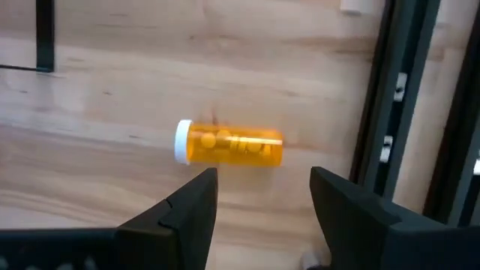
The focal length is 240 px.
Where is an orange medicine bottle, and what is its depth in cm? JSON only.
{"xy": [207, 142], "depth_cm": 15.2}
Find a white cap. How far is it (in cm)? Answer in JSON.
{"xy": [184, 124], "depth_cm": 14.3}
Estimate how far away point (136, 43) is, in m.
0.16
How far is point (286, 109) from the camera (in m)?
0.16
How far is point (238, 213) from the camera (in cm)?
17.3
